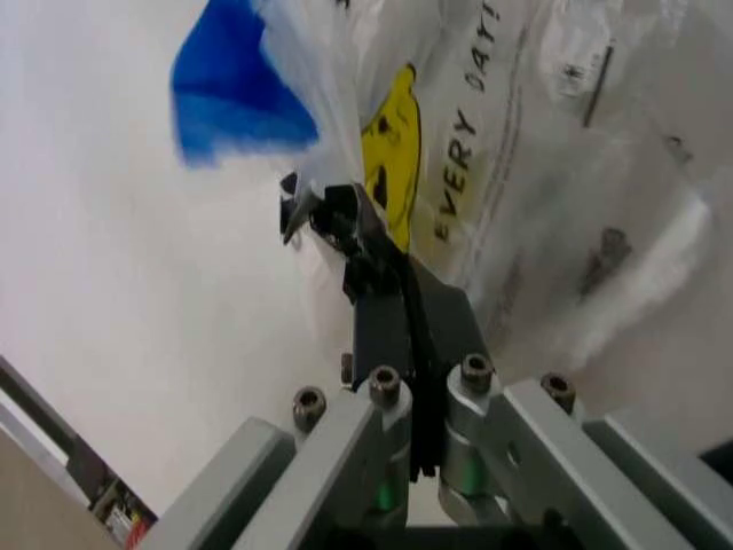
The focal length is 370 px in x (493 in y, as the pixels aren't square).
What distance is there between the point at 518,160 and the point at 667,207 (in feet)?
0.37

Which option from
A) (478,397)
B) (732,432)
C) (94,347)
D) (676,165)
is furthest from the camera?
(94,347)

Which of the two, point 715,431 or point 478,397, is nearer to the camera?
point 478,397

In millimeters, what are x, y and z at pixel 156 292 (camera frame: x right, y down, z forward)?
(-286, 16, 521)

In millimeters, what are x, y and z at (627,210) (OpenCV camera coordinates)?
(208, -39, 290)

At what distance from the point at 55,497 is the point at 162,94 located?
1875 mm

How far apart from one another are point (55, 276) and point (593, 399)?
738 millimetres

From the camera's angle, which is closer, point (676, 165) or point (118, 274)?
point (676, 165)

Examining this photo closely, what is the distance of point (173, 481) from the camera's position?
0.69m

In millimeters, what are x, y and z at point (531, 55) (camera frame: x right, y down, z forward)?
(125, -121, 271)

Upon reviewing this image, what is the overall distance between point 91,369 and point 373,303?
2.324 ft

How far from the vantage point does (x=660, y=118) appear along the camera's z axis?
0.868ft

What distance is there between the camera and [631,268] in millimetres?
299

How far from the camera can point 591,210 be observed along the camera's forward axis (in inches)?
11.68

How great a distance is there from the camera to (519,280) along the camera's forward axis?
0.32 meters

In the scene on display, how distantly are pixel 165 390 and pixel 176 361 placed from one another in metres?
0.06

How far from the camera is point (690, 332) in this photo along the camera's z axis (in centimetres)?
31.5

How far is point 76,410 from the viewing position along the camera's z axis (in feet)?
2.31

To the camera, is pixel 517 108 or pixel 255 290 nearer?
pixel 517 108

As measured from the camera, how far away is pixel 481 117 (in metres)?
0.30

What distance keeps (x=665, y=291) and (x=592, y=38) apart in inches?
6.31

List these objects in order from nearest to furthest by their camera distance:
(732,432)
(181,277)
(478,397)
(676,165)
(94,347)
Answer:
1. (478,397)
2. (676,165)
3. (732,432)
4. (181,277)
5. (94,347)

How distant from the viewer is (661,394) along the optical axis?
0.34 m
